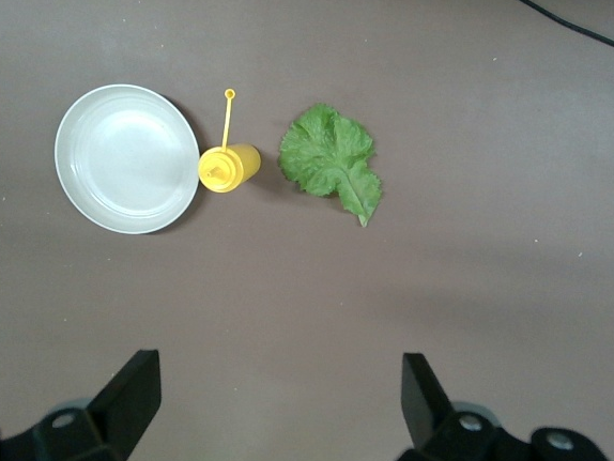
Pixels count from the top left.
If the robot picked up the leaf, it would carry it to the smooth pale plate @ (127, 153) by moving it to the left in the frame.
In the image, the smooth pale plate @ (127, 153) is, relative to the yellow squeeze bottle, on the left.
